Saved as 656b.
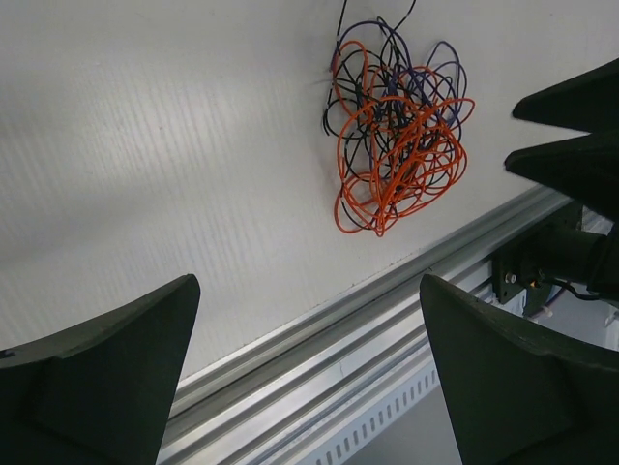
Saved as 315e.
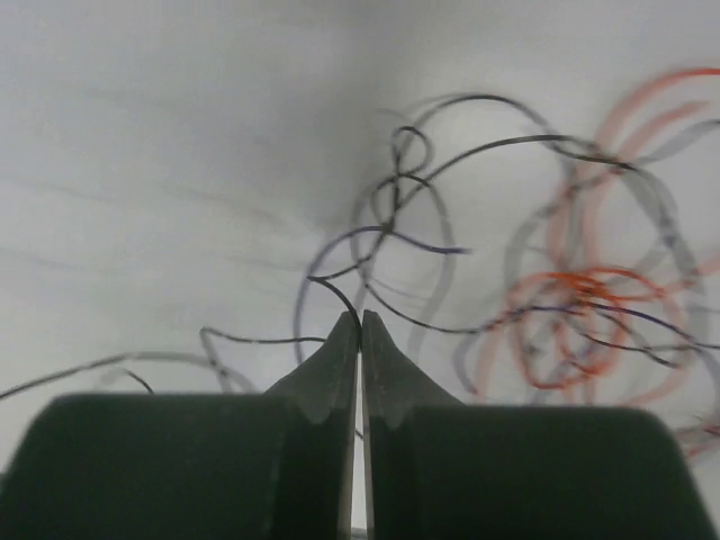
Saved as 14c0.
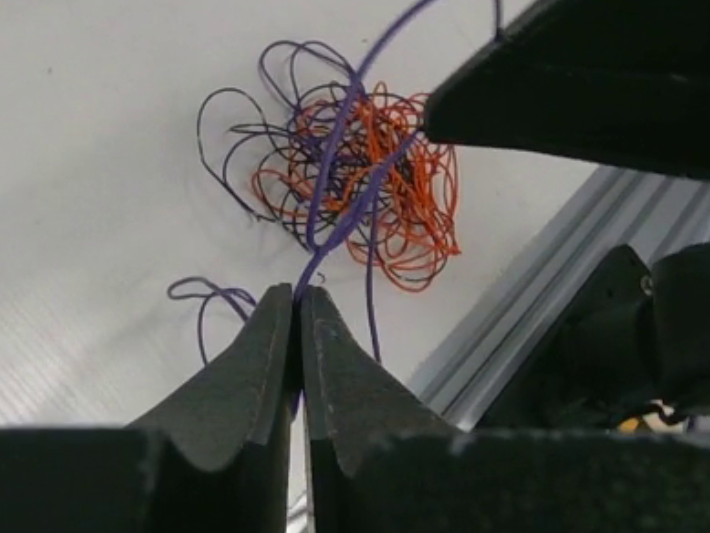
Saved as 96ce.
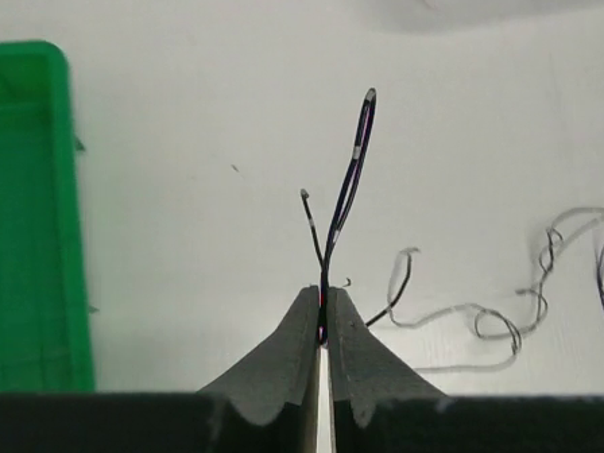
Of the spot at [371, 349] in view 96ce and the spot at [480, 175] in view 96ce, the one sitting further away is the spot at [480, 175] in view 96ce.
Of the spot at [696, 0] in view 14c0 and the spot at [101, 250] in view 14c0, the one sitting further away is the spot at [101, 250] in view 14c0.
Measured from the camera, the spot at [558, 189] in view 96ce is 18.1 in away.
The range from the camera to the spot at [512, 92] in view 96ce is 18.8 in.
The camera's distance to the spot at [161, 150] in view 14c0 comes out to 15.2 in.
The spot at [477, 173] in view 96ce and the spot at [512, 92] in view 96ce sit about 3.6 in from each other.
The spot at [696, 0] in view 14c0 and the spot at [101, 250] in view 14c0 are 11.2 in apart.
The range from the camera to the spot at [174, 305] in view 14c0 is 14.5 in.
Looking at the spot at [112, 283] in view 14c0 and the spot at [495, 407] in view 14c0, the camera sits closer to the spot at [112, 283] in view 14c0.
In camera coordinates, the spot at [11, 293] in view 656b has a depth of 7.4 in.
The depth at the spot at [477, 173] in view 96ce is 17.8 in.
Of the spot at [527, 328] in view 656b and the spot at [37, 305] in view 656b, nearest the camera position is the spot at [527, 328] in view 656b.
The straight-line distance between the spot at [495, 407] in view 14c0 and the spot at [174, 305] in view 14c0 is 8.2 in.
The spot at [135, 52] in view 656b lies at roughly 7.7 in from the camera.
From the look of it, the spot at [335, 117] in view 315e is 7.0 in from the camera.
